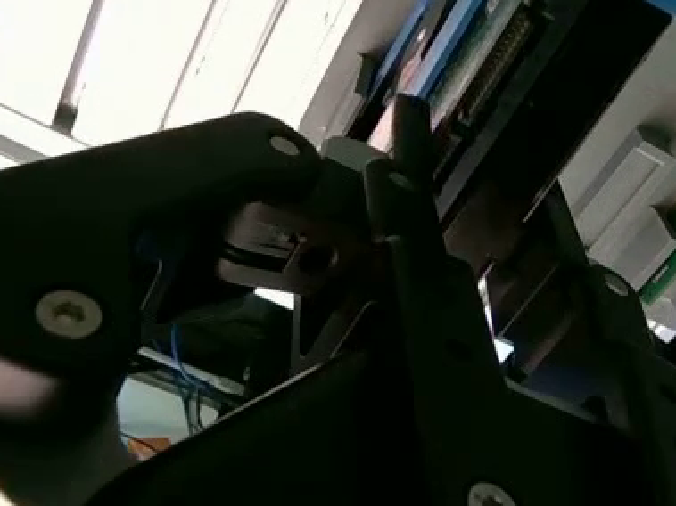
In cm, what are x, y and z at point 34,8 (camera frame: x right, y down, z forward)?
(-11.6, -9.4, 27.8)

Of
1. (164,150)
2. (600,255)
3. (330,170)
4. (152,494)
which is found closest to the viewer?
(152,494)

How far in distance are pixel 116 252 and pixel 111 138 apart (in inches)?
9.56

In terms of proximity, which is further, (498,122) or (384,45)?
(384,45)

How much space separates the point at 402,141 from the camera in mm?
130

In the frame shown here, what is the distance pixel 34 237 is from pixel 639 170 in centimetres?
24.6

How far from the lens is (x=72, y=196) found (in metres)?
0.09

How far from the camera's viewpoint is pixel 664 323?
31.8 cm

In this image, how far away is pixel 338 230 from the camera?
112 millimetres

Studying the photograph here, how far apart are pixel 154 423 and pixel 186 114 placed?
122.7 cm

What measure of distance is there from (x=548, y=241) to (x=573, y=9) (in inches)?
1.78

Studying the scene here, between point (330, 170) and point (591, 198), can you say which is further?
point (591, 198)

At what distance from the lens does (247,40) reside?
275 mm

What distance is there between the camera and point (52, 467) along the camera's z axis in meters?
0.07

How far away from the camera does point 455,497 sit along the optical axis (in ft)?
0.21

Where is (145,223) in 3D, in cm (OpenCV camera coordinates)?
(-2.3, -0.4, 8.6)

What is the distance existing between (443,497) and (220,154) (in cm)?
5.9

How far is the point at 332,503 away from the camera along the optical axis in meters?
0.07

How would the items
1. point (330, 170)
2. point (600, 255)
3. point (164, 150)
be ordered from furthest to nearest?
point (600, 255)
point (330, 170)
point (164, 150)

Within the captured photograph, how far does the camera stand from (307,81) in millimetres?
281

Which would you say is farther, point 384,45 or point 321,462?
point 384,45

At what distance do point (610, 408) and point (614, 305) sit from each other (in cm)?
2.4

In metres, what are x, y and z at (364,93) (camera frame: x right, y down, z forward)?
(0.010, -0.058, 0.254)
